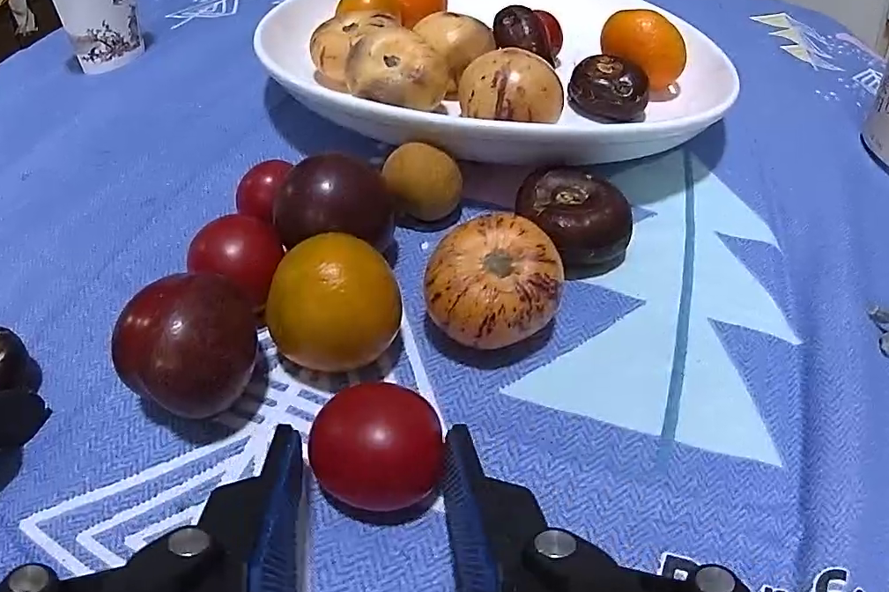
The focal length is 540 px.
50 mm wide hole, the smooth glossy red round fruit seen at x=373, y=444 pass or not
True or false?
true
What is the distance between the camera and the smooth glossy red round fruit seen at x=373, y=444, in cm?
The camera is 11.4 cm from the smooth glossy red round fruit seen at x=373, y=444.
